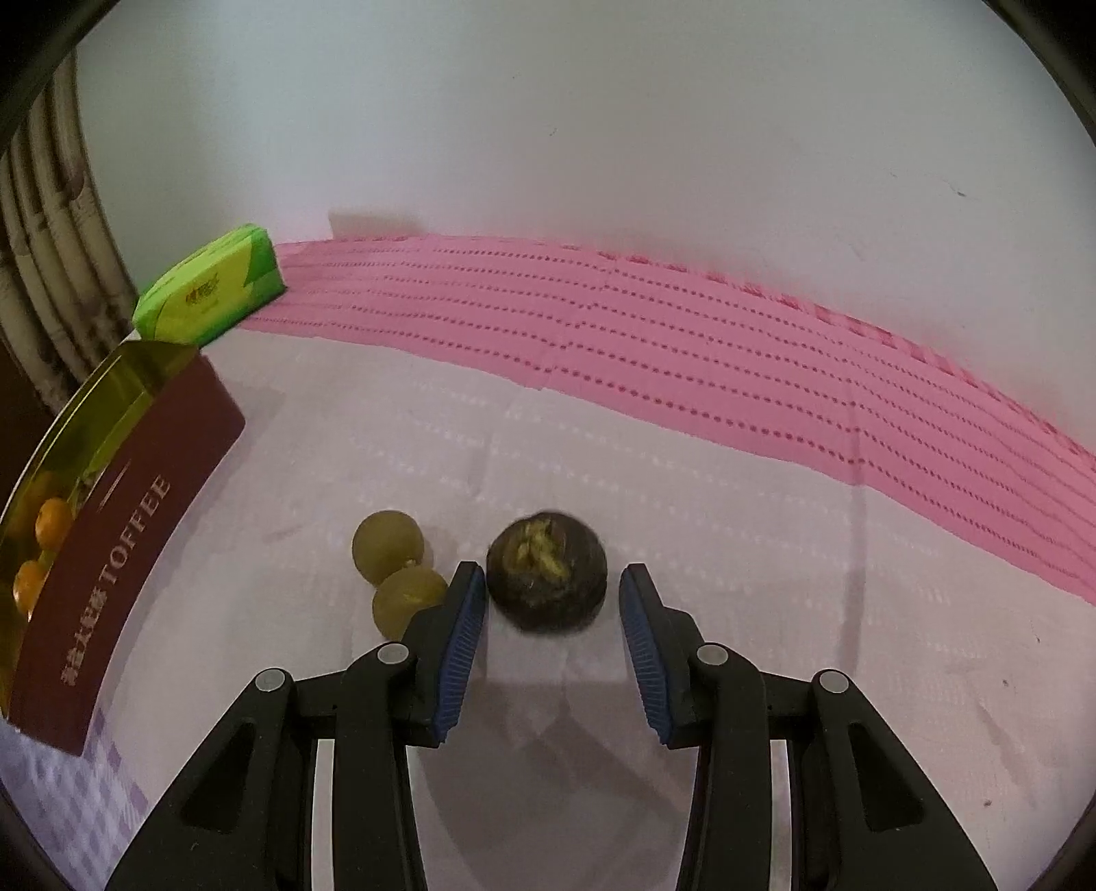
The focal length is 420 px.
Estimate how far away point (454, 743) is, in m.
0.099
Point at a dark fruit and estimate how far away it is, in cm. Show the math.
Position in the image: (546, 564)
Edge pixels: (486, 572), (607, 572)
Apparent span = 607 - 486 = 121 px
Actual span ≈ 3.4 cm
Depth = focal length * actual span / apparent span = 420 * 3.4 / 121 = 11.8 cm
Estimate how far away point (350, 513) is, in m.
0.148
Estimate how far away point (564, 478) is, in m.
0.155
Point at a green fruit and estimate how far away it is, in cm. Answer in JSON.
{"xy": [385, 543], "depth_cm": 12.1}
